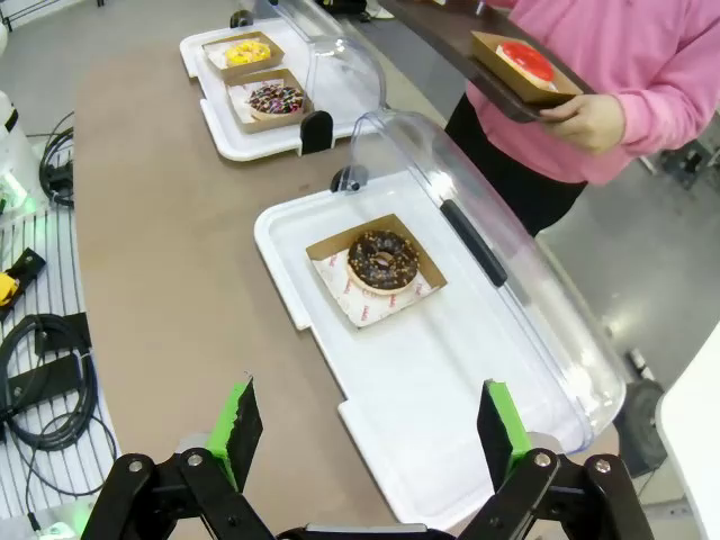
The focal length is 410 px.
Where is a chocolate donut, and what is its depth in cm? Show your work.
Pixel: (380, 258)
Edge pixels: (348, 262), (417, 262)
Size in the image = 417 - 348 = 69 px
Real size ~ 9.2 cm
Depth = focal length * real size / size in the image = 410 * 9.2 / 69 = 54.7 cm
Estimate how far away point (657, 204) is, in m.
2.352
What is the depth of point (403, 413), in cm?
45.3
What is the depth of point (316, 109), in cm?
62.3
